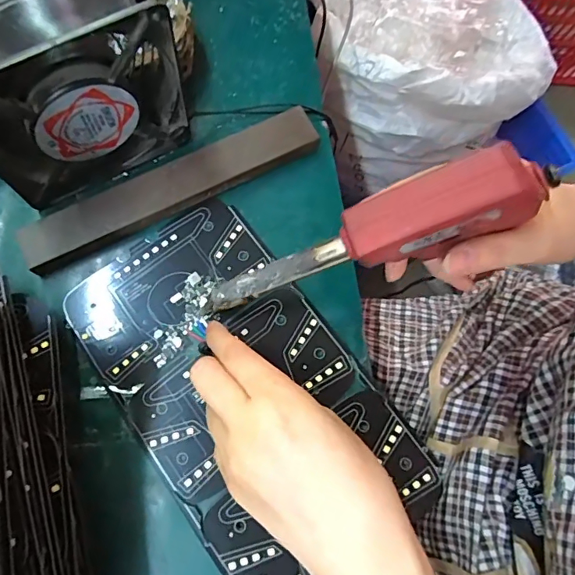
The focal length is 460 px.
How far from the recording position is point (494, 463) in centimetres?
33.8

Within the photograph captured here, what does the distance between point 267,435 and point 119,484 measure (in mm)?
112

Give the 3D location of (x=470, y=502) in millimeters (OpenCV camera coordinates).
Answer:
(120, 144, 328)

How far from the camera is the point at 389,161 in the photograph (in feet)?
2.548

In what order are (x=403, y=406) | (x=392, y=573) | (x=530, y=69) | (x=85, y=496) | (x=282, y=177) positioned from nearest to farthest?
(x=392, y=573), (x=85, y=496), (x=282, y=177), (x=403, y=406), (x=530, y=69)

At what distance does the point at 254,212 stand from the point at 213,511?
188 millimetres

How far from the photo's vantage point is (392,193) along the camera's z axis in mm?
227

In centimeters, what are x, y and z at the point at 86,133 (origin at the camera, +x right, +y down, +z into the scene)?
(-11.8, -9.0, 25.5)

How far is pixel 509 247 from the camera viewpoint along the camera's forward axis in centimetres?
24.6

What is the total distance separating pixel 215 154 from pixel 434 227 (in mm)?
159

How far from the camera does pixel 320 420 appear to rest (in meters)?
0.220

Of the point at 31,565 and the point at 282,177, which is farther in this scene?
the point at 282,177

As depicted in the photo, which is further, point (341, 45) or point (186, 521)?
point (341, 45)

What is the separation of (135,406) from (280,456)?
0.108 m

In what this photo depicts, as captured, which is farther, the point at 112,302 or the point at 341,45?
the point at 341,45

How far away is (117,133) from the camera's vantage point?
0.270 m

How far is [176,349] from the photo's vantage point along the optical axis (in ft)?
0.935

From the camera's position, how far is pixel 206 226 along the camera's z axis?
0.307 metres

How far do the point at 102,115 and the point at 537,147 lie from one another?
0.940 metres

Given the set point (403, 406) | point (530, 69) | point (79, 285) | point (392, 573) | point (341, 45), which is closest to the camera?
point (392, 573)

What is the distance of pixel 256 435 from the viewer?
0.218 meters

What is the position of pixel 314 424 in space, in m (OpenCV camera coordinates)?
(0.011, 0.063, 0.217)

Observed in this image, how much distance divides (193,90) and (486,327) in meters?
0.307
